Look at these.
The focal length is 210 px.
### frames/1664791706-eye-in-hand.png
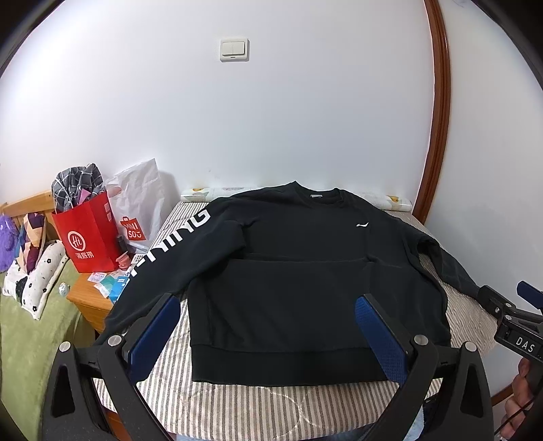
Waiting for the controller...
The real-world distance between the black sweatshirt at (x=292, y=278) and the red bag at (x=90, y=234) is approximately 0.638 m.
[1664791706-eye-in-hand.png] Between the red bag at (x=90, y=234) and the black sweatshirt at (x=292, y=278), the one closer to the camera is the black sweatshirt.
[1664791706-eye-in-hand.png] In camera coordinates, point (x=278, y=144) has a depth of 0.633 m.
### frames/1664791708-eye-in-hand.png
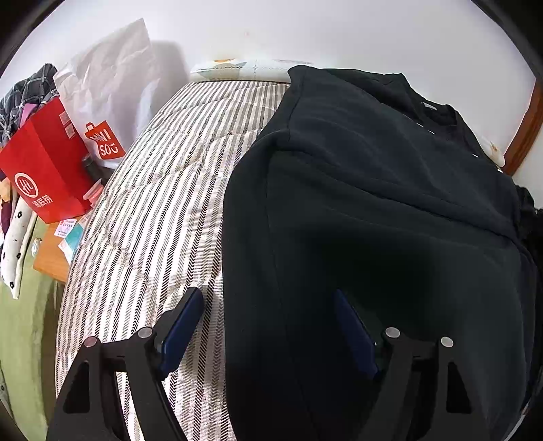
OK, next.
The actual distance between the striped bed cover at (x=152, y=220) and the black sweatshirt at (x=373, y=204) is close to 0.163 m.
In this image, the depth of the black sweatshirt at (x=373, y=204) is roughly 0.140 m.
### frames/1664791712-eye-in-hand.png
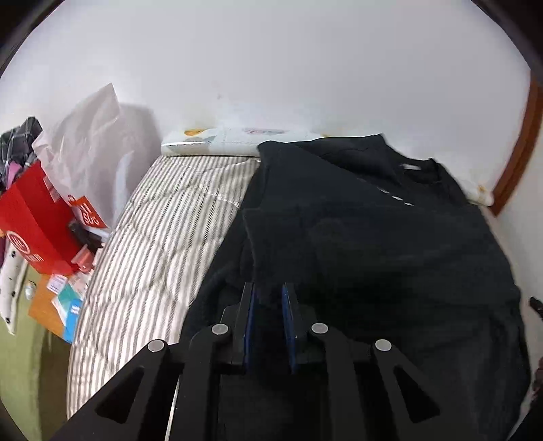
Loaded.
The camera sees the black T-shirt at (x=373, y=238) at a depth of 0.198 m.
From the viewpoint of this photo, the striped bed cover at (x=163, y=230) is 0.221 m away.
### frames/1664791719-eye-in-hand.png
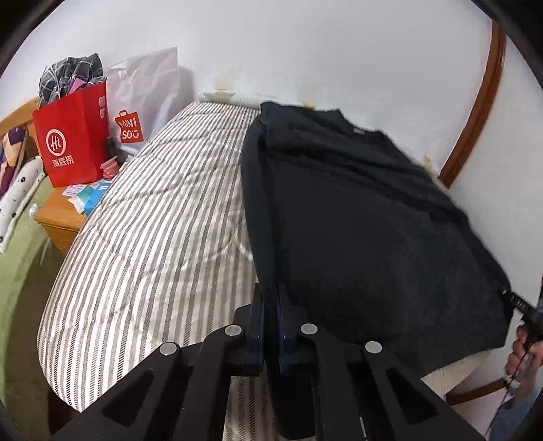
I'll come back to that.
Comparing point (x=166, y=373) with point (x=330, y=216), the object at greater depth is point (x=330, y=216).
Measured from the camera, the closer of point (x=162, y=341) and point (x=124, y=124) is point (x=162, y=341).
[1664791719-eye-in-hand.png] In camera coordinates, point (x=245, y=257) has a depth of 0.177 m.
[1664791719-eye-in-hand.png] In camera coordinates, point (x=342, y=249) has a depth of 0.174 m.
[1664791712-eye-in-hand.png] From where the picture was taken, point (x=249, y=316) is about 0.089 m away.
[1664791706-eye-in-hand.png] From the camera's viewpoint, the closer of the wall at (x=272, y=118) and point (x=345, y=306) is point (x=345, y=306).
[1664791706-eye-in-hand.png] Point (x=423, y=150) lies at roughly 0.659 m from the camera.
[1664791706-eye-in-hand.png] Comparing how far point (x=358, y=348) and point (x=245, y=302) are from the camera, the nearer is point (x=358, y=348).
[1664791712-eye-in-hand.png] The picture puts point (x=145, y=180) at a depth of 0.280 m.
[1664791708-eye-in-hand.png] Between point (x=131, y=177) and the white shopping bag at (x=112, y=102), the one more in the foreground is point (x=131, y=177).
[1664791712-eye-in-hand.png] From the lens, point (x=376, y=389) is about 0.051 m away.
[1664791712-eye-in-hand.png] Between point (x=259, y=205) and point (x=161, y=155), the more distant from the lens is point (x=161, y=155).
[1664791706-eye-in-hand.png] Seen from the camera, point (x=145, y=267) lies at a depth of 0.401 m.
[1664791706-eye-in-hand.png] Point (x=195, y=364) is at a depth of 0.247 m.
